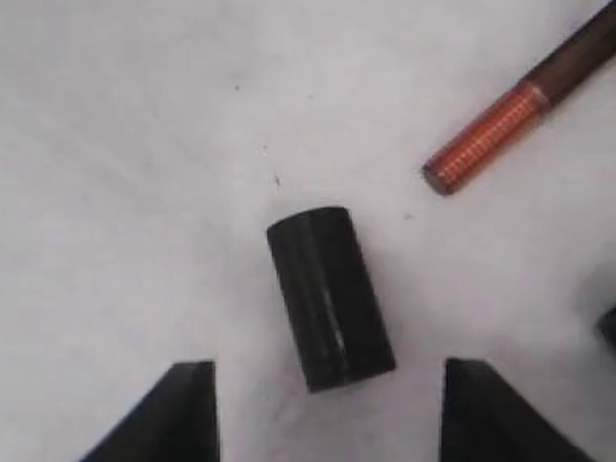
Where along the depth axis is the black sleeve @ <332, 296>, counting from the camera?
A. 38 centimetres
B. 16 centimetres
C. 10 centimetres
D. 24 centimetres
B
Looking at this photo, what's the depth of pixel <480, 123>?
A. 17 centimetres
B. 10 centimetres
A
If I drew a straight line from pixel <597, 225> to the black sleeve @ <332, 296>, how long would it be?
A. 7 centimetres
B. 11 centimetres
C. 29 centimetres
D. 18 centimetres
A
Find the distance between pixel <528, 217> and the camera.
A. 7 centimetres
B. 11 centimetres
C. 18 centimetres
D. 4 centimetres
C
Kindly provide the distance between pixel <170, 445> and pixel <480, 123>.
A. 18 centimetres
B. 11 centimetres
C. 7 centimetres
B
Pixel <208, 25> is how far from the camera?
A. 19 centimetres
B. 9 centimetres
C. 40 centimetres
D. 4 centimetres
A
how far is it pixel <179, 146> to pixel <528, 217>
A. 5 centimetres
B. 8 centimetres
B
Need the closer of pixel <170, 445> and pixel <179, 146> to the camera.
A. pixel <179, 146>
B. pixel <170, 445>
B
